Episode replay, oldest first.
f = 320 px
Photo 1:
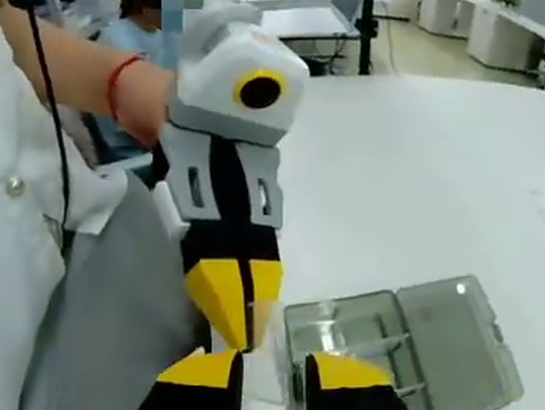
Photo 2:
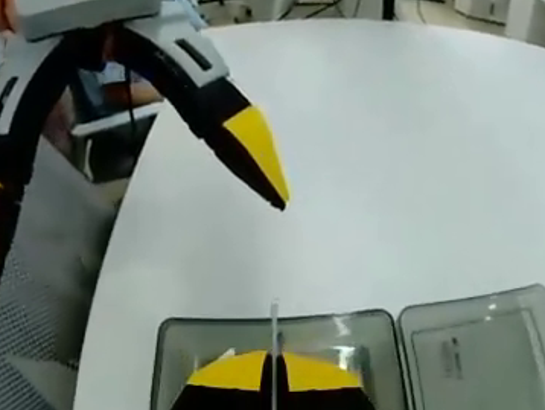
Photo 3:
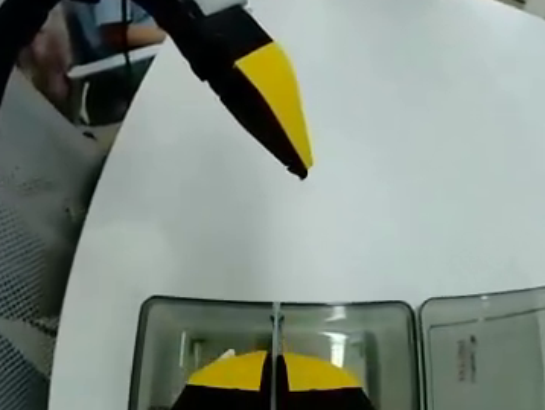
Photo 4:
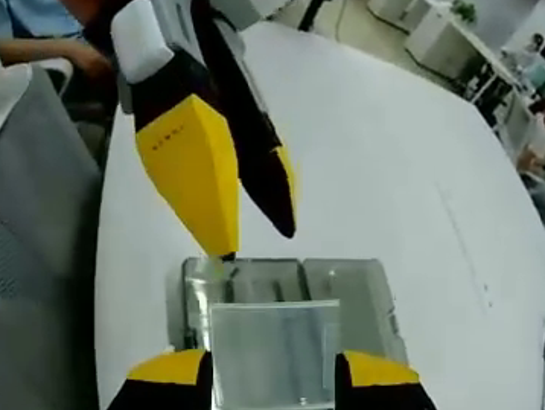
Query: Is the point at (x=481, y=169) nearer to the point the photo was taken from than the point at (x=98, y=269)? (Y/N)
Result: N.
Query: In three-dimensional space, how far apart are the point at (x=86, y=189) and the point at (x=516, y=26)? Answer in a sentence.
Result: They're about 708.3 centimeters apart.
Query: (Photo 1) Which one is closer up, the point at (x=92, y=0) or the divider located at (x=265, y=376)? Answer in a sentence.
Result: It's the divider located at (x=265, y=376).
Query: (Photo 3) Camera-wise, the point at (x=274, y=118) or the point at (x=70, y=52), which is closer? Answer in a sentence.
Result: The point at (x=274, y=118) is closer.
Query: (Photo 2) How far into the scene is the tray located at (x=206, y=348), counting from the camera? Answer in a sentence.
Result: The camera is 15.1 centimeters from the tray located at (x=206, y=348).
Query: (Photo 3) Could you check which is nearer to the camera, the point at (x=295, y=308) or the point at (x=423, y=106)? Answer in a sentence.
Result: The point at (x=295, y=308) is closest.
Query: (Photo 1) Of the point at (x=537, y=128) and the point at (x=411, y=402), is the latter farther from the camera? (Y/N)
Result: N.
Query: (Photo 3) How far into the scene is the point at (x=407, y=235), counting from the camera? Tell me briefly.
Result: Depth: 19.1 centimeters.
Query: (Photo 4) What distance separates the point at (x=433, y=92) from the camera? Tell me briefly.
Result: 90.6 centimeters, roughly.
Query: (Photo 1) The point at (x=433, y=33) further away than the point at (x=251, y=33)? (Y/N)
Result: Y.
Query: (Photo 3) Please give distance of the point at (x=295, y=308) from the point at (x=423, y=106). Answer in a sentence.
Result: It's about 22.7 centimeters.
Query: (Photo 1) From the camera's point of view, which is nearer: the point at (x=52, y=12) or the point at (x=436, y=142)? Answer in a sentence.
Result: The point at (x=436, y=142) is closer.
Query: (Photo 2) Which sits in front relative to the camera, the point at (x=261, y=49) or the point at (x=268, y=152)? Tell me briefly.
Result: The point at (x=268, y=152), by the look of it.
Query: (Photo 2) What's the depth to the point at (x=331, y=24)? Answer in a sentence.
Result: It's about 56.8 centimeters away.
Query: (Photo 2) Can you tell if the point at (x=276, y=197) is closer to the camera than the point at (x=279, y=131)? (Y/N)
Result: Y.
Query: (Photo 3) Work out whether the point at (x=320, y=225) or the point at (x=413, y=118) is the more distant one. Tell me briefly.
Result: The point at (x=413, y=118), I'd say.
